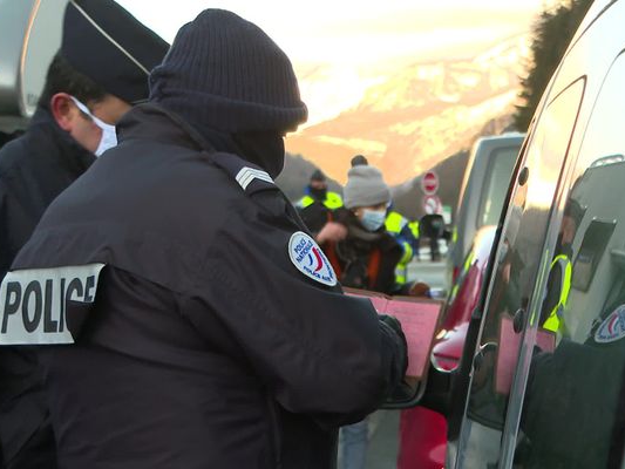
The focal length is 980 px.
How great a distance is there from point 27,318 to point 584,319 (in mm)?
955

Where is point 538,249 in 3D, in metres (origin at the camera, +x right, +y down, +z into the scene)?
(0.43, 0.03, 1.85)

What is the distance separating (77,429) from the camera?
1714 mm

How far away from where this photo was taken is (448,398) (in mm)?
2402

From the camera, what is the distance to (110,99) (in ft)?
7.87

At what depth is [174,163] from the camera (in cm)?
168

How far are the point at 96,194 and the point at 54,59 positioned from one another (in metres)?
0.86

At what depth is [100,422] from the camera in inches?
65.9

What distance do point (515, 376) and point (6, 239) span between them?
47.2 inches

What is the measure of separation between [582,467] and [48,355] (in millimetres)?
950

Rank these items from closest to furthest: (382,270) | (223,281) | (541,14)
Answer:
(223,281)
(382,270)
(541,14)

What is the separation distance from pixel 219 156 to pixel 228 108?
3.9 inches

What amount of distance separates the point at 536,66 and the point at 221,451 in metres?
24.0

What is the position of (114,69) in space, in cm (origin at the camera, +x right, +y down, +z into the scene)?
(-48, -40, 237)

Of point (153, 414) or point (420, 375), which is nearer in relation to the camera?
point (153, 414)

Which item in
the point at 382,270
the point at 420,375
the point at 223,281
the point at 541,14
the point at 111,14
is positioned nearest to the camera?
the point at 223,281

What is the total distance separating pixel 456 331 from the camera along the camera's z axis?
360 centimetres

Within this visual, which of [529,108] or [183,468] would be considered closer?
[183,468]

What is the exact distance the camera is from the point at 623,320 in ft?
4.20

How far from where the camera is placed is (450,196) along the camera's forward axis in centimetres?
3755

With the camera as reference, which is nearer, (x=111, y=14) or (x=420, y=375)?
(x=420, y=375)

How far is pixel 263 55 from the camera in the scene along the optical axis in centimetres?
177

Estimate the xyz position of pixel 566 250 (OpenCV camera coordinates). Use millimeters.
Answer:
(418, 26, 1613)
